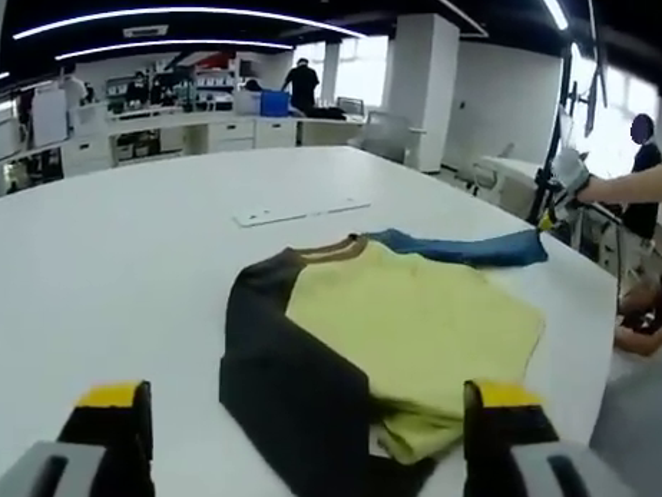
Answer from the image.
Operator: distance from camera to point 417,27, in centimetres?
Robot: 345.3
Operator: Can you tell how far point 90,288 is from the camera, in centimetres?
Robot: 30.1
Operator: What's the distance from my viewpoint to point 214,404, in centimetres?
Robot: 21.0
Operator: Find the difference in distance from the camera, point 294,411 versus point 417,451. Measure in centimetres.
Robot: 3.1
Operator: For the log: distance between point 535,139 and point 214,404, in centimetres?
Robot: 496.7
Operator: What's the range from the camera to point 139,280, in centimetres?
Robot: 33.6
